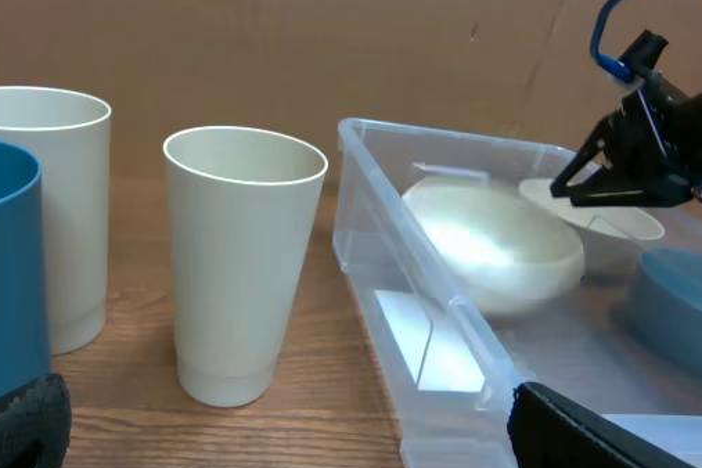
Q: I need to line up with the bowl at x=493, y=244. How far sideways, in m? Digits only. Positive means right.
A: +0.199
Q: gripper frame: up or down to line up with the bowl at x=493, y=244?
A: down
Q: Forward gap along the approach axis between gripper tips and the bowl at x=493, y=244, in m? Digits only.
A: 0.330
